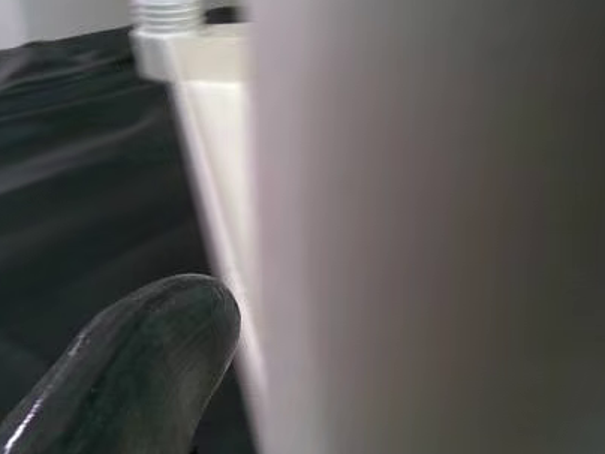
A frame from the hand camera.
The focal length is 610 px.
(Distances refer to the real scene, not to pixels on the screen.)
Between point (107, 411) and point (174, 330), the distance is 0.02 metres.
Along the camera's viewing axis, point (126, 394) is 0.07 metres out.
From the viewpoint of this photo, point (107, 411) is 0.06 metres away.
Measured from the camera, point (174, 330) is 0.08 metres away.
